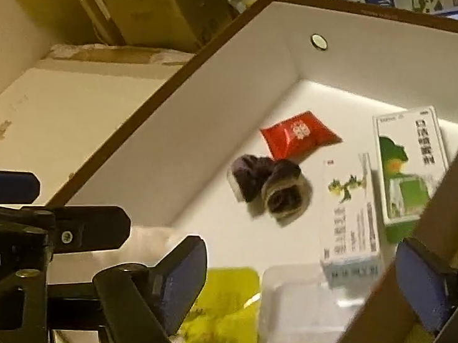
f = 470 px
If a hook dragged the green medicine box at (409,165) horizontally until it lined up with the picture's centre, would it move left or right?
left
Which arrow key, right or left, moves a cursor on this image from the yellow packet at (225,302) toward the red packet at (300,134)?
right
